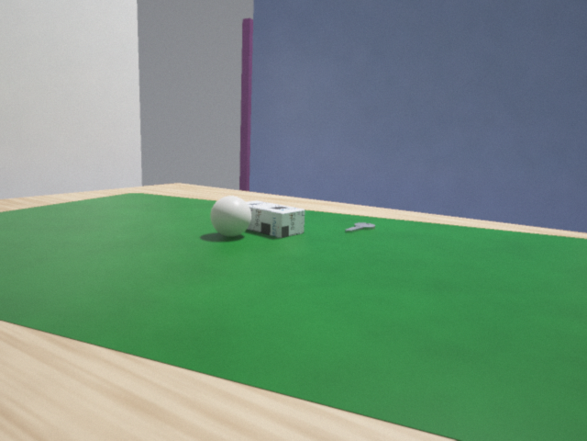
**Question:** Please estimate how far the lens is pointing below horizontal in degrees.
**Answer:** 11

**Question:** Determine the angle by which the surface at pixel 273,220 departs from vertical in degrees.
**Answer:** 0

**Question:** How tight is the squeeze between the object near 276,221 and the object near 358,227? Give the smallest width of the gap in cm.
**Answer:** 4.8

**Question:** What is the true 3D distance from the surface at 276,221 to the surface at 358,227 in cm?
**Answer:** 10.5

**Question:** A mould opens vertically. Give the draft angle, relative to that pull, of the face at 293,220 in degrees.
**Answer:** 0

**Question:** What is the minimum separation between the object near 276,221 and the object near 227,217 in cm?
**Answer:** 1.2

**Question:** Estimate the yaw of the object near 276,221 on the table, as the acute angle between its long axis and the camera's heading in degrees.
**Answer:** 50

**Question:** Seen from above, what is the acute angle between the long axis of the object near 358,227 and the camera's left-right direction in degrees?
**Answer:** 50

